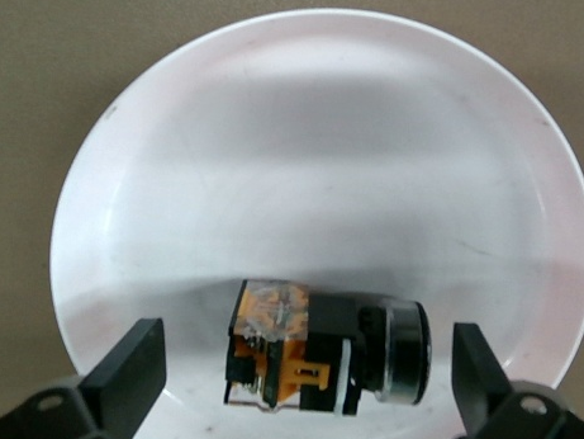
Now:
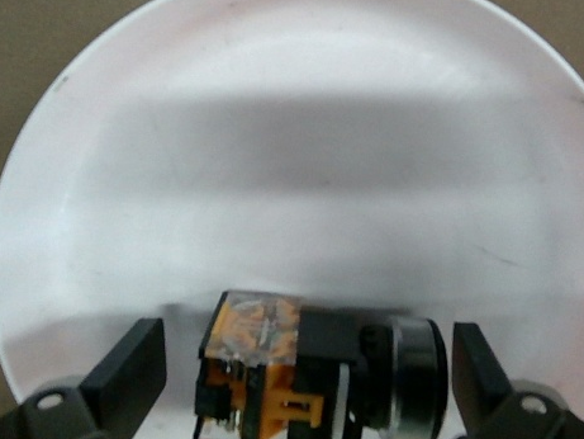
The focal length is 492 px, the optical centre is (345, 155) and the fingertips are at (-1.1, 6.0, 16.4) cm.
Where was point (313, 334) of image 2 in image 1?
[320, 315]
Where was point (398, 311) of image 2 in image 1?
[390, 295]
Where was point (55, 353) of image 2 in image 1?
[102, 327]
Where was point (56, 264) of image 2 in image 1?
[103, 258]
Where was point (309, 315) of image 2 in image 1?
[317, 299]
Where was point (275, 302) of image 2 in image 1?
[288, 288]
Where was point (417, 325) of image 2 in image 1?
[406, 306]
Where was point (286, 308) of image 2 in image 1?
[297, 294]
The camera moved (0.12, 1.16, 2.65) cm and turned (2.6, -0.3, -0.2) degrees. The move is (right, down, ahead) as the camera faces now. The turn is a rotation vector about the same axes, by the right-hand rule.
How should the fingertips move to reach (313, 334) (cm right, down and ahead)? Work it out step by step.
In image 1: (320, 315)
Lens distortion: small
Corrected for the turn = (320, 315) rotated by (-2.6, 0.3, 0.2) degrees = (322, 340)
Parallax in x = 322 − 313 = 9 px, too small to triangulate
Depth by eye ≈ 13.8 cm
Right of the camera = (x − centre x) × depth ÷ focal length = (313 − 345) × 13.8 ÷ 492 = -0.9 cm
Down from the camera = (y − centre y) × depth ÷ focal length = (334 − 155) × 13.8 ÷ 492 = 5.0 cm
From the fingertips = (right, down, depth) − fingertips = (-0.9, 5.0, 13.8) − (-1.1, 6.0, 16.4) = (0.2, -1.0, -2.6) cm
Would the fingertips close on that exact spot? maybe
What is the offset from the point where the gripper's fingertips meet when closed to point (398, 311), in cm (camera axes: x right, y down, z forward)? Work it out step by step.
In image 1: (390, 295)
Lens distortion: small
Corrected for the turn = (390, 295) rotated by (-2.6, 0.3, 0.2) degrees = (393, 320)
Parallax in y = 320 − 311 = 9 px, too small to triangulate
Depth by eye ≈ 16.0 cm
Right of the camera = (x − centre x) × depth ÷ focal length = (398 − 345) × 16.0 ÷ 492 = 1.7 cm
Down from the camera = (y − centre y) × depth ÷ focal length = (311 − 155) × 16.0 ÷ 492 = 5.1 cm
From the fingertips = (right, down, depth) − fingertips = (1.7, 5.1, 16.0) − (-1.1, 6.0, 16.4) = (2.8, -0.9, -0.4) cm
Would the fingertips close on that exact spot? maybe
